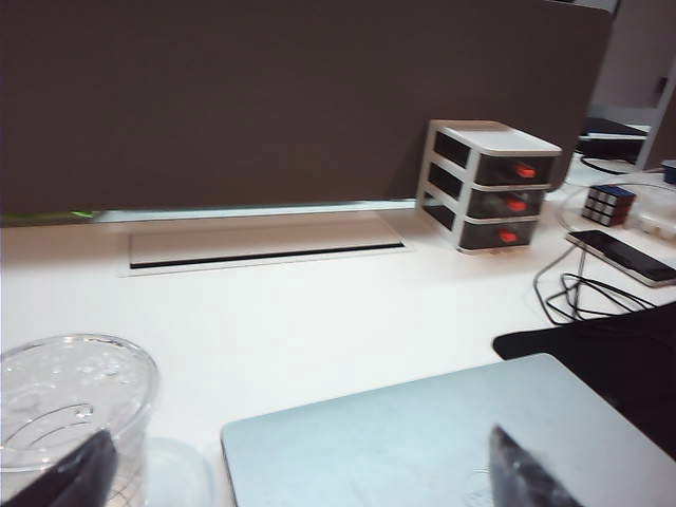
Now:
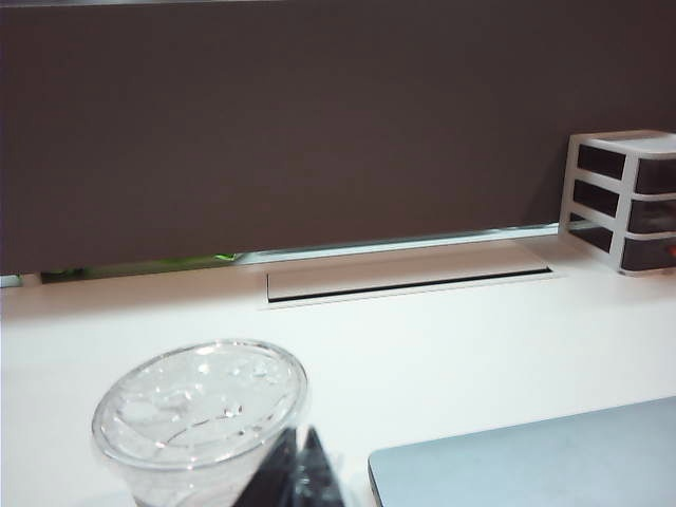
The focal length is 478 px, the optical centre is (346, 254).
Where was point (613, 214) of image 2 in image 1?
[457, 199]
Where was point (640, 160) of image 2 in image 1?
[481, 154]
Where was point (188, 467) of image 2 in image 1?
[40, 468]
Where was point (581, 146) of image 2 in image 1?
[437, 132]
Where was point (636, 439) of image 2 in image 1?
[443, 402]
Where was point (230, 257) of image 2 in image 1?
[88, 214]
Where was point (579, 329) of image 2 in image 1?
[417, 301]
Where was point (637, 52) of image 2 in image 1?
[492, 51]
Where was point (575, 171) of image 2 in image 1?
[431, 154]
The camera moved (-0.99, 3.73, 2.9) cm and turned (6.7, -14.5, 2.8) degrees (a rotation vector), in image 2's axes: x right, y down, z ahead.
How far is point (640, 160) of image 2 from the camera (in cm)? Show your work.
Same point in image 1: (481, 154)
Lens distortion: small
Without the rotation = (481, 154) rotated by (-6.7, 14.5, -2.8) degrees = (616, 194)
Parallax in y = 194 - 160 = 34 px
Pixels from centre = 194 - 254 = -60 px
Depth = (focal length · move down - pixels from centre · move ahead) / parallax = (478 · 3.73 - (-60) · 2.9) / 34 = (1782.94 - (-174)) / 34 = 1956.94 / 34 = 57.6 cm
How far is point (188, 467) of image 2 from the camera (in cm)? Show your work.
Same point in image 1: (40, 468)
Lens distortion: small
Without the rotation = (40, 468) rotated by (-6.7, 14.5, -2.8) degrees = (188, 520)
Parallax in y = 520 - 467 = 53 px
Pixels from centre = 520 - 254 = 266 px
Depth = (focal length · move down - pixels from centre · move ahead) / parallax = (478 · 3.73 - 266 · 2.9) / 53 = (1782.94 - 771.4) / 53 = 1011.54 / 53 = 19.1 cm
